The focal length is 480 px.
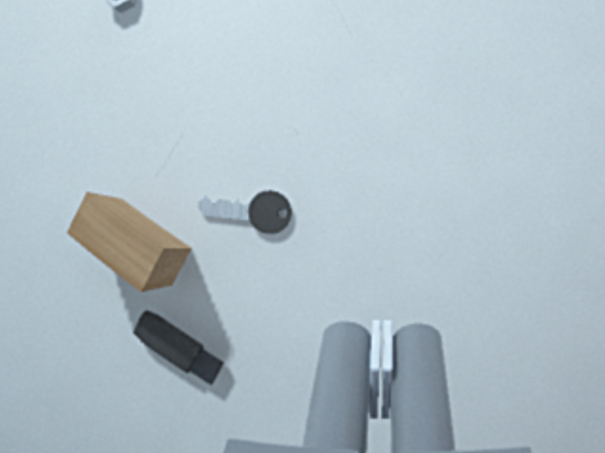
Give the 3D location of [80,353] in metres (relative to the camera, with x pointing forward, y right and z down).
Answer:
(0.224, -0.115, 0.068)

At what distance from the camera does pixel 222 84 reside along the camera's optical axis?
217 millimetres

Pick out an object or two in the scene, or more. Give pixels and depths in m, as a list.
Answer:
- key [253,211]: 0.210 m
- plug [177,347]: 0.207 m
- block [128,241]: 0.187 m

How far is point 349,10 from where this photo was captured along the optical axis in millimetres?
209

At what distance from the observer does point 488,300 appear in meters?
0.197

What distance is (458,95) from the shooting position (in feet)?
0.659

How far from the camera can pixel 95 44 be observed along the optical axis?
0.228 meters

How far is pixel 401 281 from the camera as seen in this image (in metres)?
0.203

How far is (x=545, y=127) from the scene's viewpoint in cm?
19.5

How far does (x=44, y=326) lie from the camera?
0.228 meters
